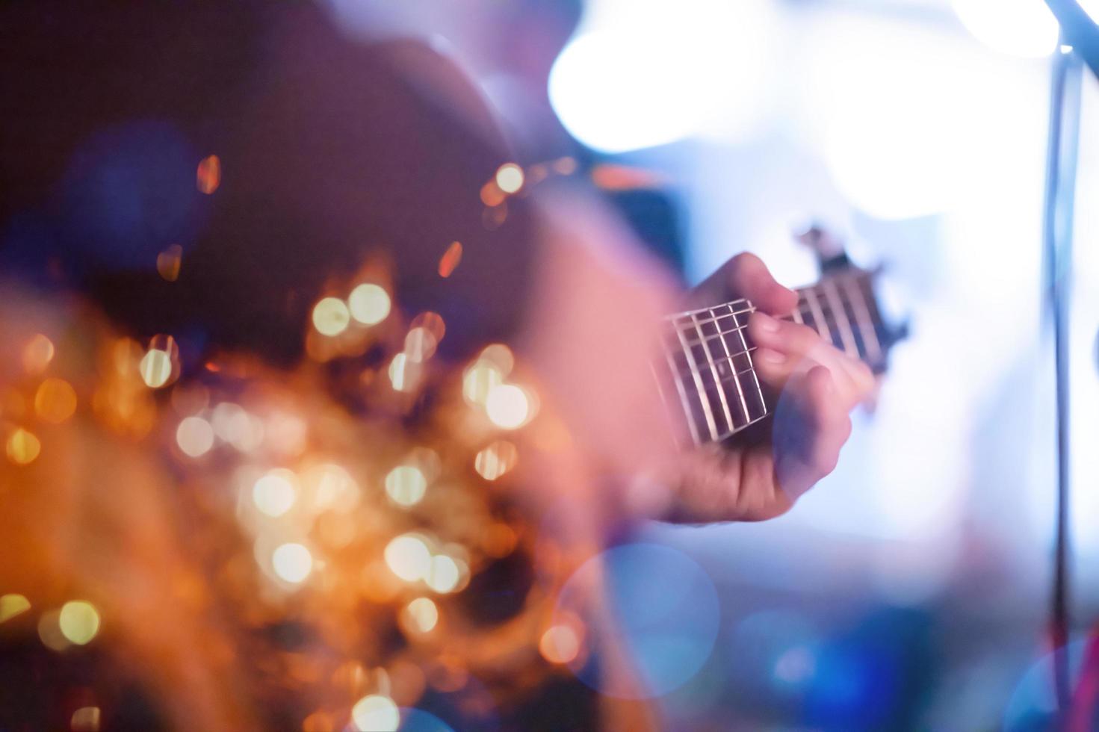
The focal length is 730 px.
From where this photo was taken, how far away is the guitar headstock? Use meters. Approximately 0.327 m.
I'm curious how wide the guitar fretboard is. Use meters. roughly 0.046 m
